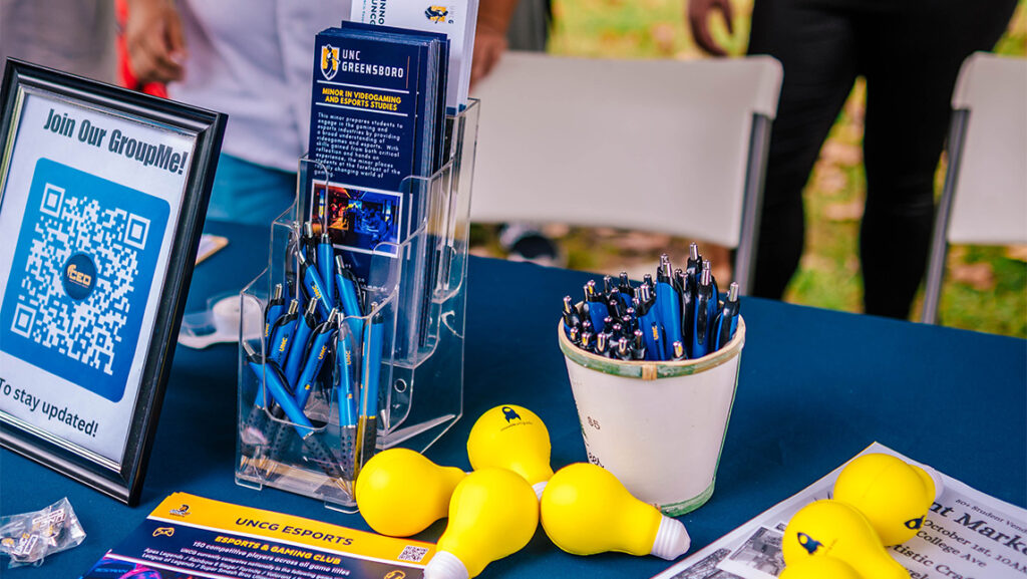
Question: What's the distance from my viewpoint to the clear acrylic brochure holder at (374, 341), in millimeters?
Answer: Approximately 955 mm.

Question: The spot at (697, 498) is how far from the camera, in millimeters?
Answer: The depth is 959 mm.

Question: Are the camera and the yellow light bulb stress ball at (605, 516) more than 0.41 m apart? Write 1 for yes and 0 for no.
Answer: 1

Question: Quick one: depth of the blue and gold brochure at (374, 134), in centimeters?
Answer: Its depth is about 97.3 cm.

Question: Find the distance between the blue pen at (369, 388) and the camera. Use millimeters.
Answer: Depth: 951 mm.

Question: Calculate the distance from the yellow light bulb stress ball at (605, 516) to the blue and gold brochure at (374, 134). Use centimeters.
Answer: Approximately 30.9 cm.

